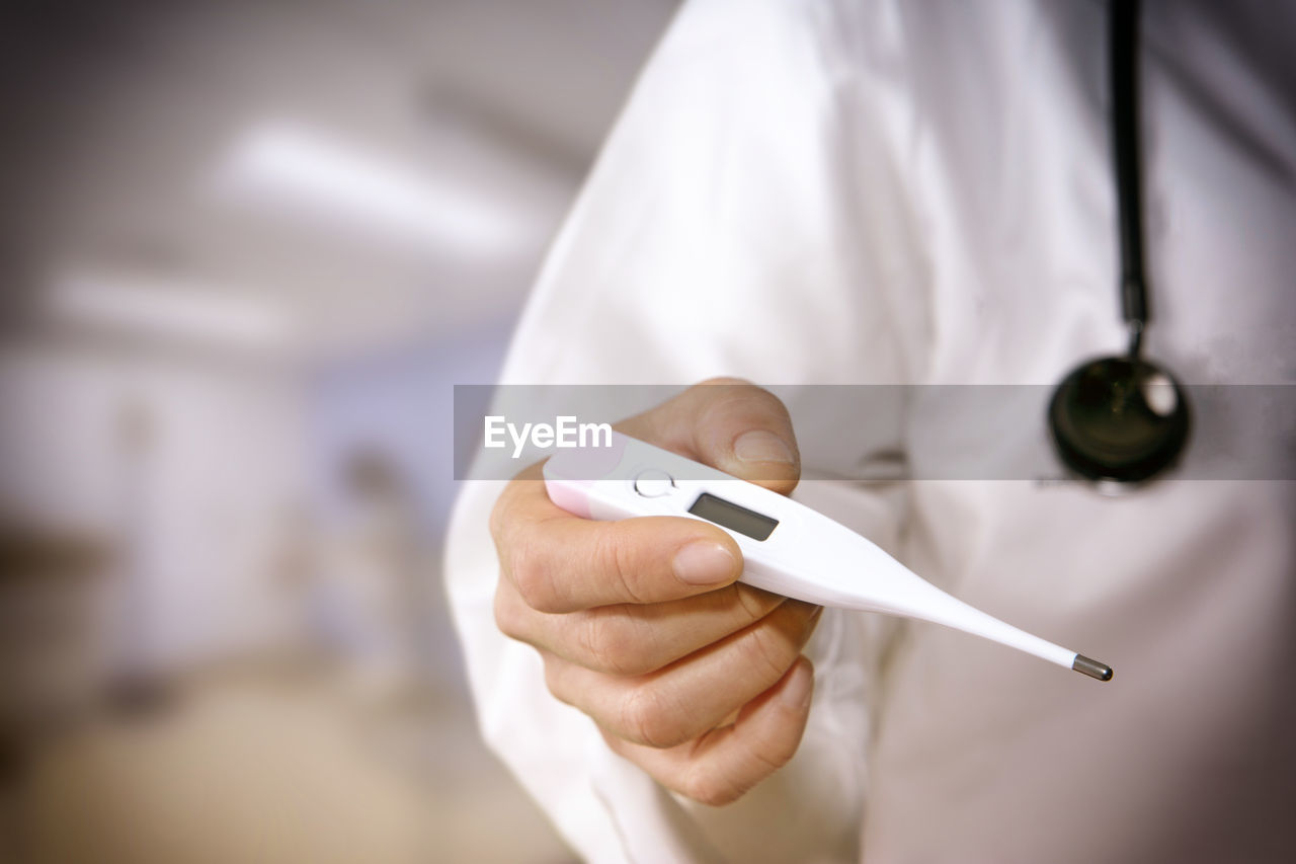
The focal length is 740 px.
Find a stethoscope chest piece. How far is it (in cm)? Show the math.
Location: (1119, 420)
Edges: (1049, 416), (1189, 423)
Span in pixels = √((1189 − 1049)² + (423 − 416)²) = 140 px
Real span ≈ 4.4 cm
Depth = focal length × real span ÷ span in pixels = 740 × 4.4 ÷ 140 = 23.3 cm
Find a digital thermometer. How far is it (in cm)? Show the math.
Location: (774, 539)
Edges: (552, 457), (1109, 675)
Span in pixels = √((1109 − 552)² + (675 − 457)²) = 598 px
Real span ≈ 12.3 cm
Depth = focal length × real span ÷ span in pixels = 740 × 12.3 ÷ 598 = 15.2 cm
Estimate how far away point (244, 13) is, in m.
0.32
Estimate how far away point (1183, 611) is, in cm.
23.5
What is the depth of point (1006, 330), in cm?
25.3
